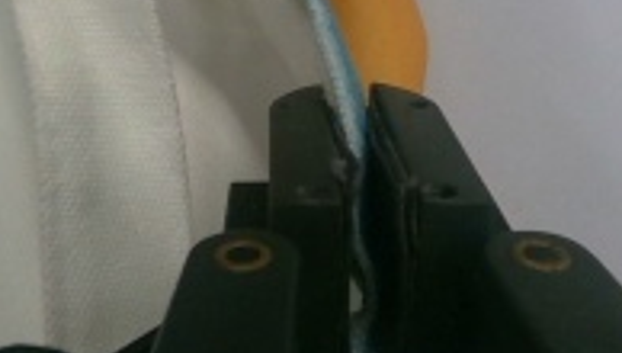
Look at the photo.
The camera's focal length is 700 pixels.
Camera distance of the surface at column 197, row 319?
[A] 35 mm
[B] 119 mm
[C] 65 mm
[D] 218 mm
C
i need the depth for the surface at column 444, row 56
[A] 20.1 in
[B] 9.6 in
B
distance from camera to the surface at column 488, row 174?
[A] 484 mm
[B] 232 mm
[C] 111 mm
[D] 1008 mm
B
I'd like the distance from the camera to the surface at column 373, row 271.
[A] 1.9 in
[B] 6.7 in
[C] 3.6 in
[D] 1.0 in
C
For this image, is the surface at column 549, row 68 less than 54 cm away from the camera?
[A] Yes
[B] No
A
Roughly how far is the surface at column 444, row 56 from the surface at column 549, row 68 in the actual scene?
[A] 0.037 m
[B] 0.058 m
A
